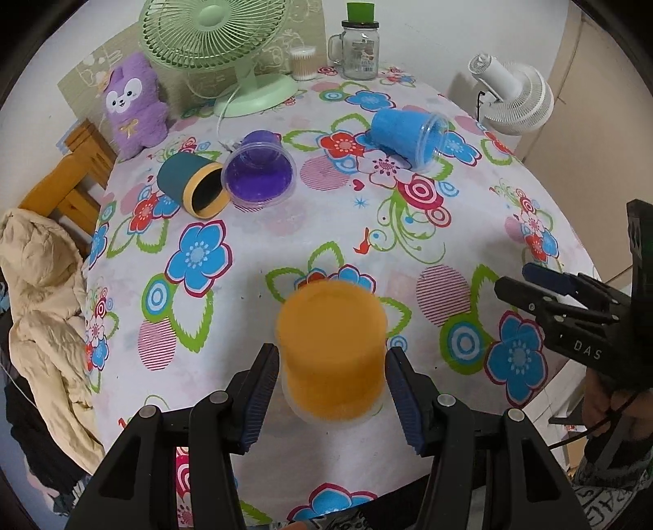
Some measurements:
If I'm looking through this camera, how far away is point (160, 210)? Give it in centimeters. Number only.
28.2
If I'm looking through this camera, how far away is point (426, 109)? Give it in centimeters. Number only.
34.0
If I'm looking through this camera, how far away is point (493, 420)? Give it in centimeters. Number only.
6.5
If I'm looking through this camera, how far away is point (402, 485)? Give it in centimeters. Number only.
15.4
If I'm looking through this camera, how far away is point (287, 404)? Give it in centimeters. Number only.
18.8
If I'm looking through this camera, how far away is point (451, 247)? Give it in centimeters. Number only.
23.3
